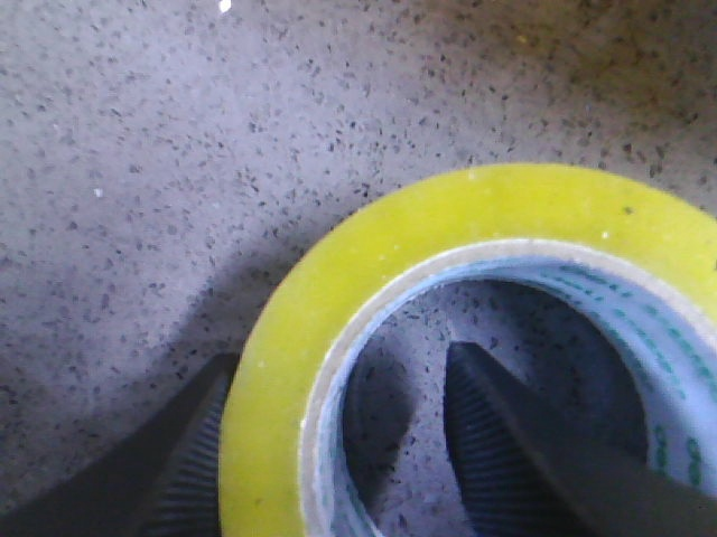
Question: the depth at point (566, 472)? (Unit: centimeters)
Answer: About 7.1 cm.

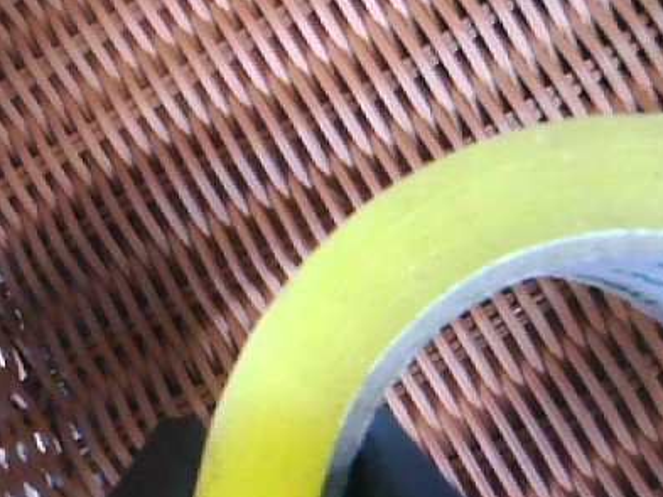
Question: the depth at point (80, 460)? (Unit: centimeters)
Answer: About 20.4 cm.

